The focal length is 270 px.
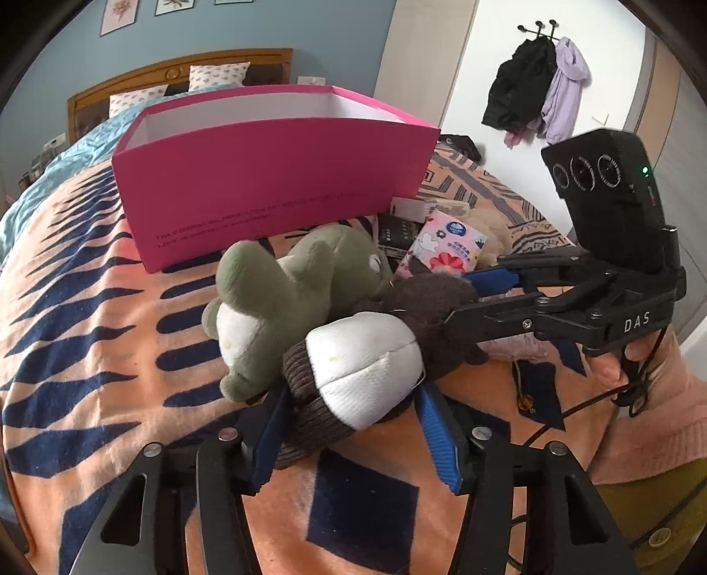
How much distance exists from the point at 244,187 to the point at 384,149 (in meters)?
0.12

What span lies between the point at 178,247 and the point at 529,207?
54.5 cm

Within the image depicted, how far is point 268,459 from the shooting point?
0.07m

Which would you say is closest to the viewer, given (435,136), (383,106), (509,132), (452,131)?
(435,136)

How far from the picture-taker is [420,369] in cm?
10.6

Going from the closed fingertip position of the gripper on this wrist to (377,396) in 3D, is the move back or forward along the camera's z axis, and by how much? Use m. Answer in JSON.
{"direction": "back", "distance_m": 0.037}

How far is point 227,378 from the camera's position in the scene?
10.8 centimetres

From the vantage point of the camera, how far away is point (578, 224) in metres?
0.14

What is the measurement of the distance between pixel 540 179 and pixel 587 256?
1490 mm

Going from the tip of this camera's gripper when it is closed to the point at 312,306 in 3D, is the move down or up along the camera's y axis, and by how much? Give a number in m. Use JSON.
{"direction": "up", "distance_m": 0.037}

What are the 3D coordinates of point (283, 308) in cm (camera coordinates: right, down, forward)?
(-3.0, -0.2, 11.2)

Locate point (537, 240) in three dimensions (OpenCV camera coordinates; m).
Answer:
(0.273, -0.107, 0.332)

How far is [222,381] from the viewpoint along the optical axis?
4.25 inches

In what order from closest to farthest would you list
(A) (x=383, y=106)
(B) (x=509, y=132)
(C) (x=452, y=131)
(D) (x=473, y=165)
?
(A) (x=383, y=106), (D) (x=473, y=165), (B) (x=509, y=132), (C) (x=452, y=131)

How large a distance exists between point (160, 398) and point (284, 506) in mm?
87

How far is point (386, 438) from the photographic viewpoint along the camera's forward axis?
13.4cm

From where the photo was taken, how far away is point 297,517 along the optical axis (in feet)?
0.33

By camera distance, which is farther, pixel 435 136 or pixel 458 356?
pixel 435 136

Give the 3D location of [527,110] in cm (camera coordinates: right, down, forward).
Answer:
(85.7, -100.3, 86.7)

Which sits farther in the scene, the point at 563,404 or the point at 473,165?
the point at 473,165

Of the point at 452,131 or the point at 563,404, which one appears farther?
the point at 452,131

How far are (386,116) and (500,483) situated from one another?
1.196ft

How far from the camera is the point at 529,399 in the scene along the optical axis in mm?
164

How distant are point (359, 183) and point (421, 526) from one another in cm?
25.5

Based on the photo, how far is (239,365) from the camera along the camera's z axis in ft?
0.35

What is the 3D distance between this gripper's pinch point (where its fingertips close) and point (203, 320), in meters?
0.09

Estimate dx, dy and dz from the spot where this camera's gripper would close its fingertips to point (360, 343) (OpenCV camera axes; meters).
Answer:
(0.002, -0.023, -0.032)
